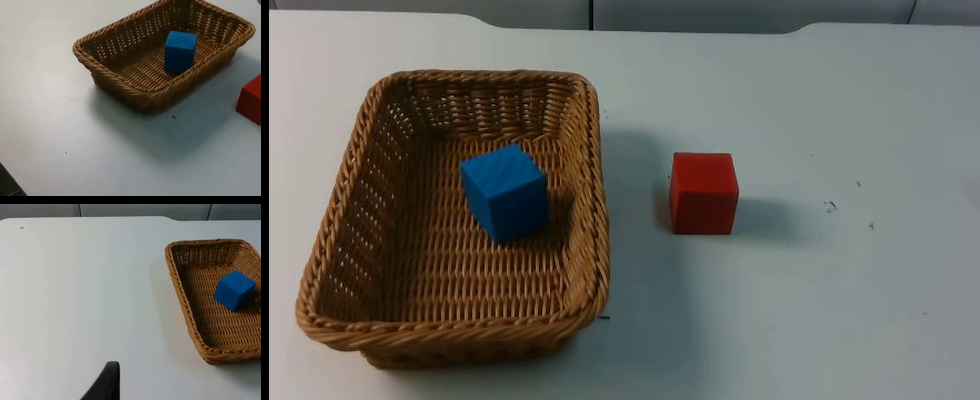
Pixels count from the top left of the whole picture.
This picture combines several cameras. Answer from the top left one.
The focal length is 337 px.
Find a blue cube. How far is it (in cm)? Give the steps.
Location: (179, 51)
Edges: (165, 51), (194, 55)
Size in pixels = sqrt((194 - 165)**2 + (55 - 51)**2) = 29 px
Physical size ~ 4.9 cm
Distance from the camera = focal length * physical size / size in pixels = 337 * 4.9 / 29 = 56.9 cm
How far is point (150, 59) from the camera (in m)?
0.632
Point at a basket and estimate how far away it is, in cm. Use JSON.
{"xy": [125, 83], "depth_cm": 49.2}
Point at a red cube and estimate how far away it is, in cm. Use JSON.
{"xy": [260, 99], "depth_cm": 51.2}
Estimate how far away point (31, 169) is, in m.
0.472
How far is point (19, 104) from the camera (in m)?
0.558
